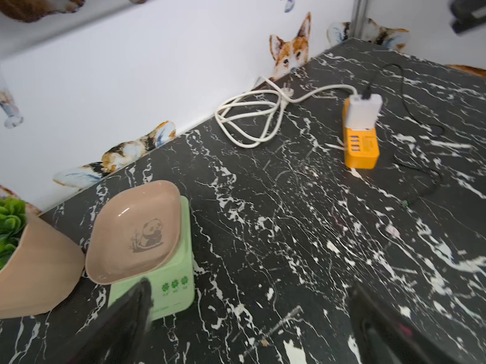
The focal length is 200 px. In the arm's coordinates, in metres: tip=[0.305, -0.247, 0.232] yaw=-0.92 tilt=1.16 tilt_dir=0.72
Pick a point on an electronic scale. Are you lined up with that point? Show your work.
Electronic scale: at (172, 293)
Where the gripper would land if lowered straight down: (276, 332)
Gap right in the image ≈ -0.144 m
Gap up in the image ≈ 0.043 m
Image right, in the arm's axes = (cos(yaw), sin(yaw)) = (cos(-0.92), sin(-0.92)) = (0.606, -0.796)
Image up, in the arm's axes = (-sin(yaw), cos(yaw)) = (0.796, 0.606)
Move = gap right · image right + gap up · image up = -0.144 · (0.606, -0.796) + 0.043 · (0.796, 0.606) = (-0.053, 0.141) m
Target = tip + move = (0.305, -0.247) + (-0.053, 0.141) = (0.252, -0.106) m
Length of the move = √((-0.053)² + 0.141²) = 0.151 m
Lined up (within 0.02 m)? 0.151 ≥ 0.02, so no
